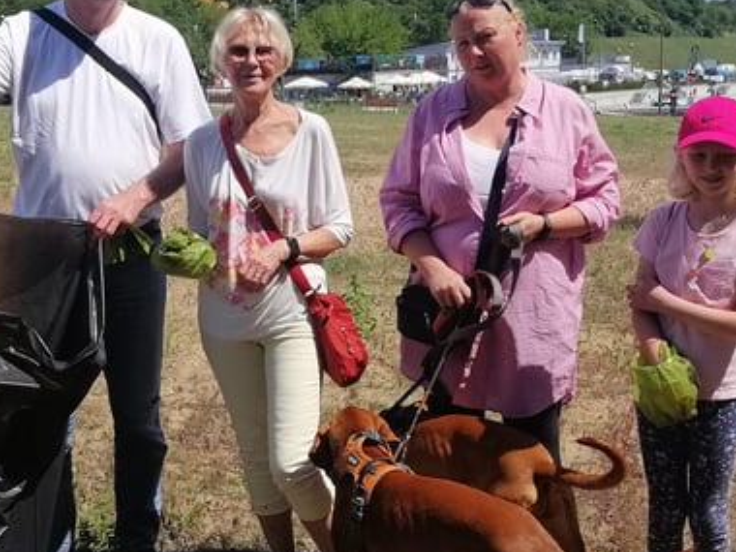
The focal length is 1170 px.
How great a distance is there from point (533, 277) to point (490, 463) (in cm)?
62

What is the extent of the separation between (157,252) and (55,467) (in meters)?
0.90

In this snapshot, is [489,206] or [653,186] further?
[653,186]

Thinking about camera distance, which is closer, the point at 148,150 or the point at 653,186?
the point at 148,150

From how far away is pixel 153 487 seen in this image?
4.44 metres

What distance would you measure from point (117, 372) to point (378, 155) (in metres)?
22.6

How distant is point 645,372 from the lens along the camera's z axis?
12.3ft

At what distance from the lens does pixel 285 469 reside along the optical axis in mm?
3996

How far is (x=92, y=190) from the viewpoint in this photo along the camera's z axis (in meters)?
4.02

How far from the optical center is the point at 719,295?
12.6ft

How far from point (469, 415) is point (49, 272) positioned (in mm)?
1504

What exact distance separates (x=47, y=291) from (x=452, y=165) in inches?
56.0

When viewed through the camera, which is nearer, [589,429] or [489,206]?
[489,206]

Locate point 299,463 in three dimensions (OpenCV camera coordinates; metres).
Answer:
(-0.24, 0.64, 4.00)

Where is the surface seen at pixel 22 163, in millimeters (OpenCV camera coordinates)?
(-1228, -400, 4103)

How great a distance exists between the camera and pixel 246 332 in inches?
155

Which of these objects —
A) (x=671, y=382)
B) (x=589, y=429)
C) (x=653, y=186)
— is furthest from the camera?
(x=653, y=186)

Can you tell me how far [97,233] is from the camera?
12.8 ft

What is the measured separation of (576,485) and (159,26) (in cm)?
213

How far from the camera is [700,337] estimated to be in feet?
12.8

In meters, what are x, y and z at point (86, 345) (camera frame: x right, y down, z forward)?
(-0.97, 0.24, 3.99)

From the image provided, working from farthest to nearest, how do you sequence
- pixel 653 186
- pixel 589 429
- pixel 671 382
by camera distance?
pixel 653 186
pixel 589 429
pixel 671 382

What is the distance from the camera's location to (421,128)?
13.1ft
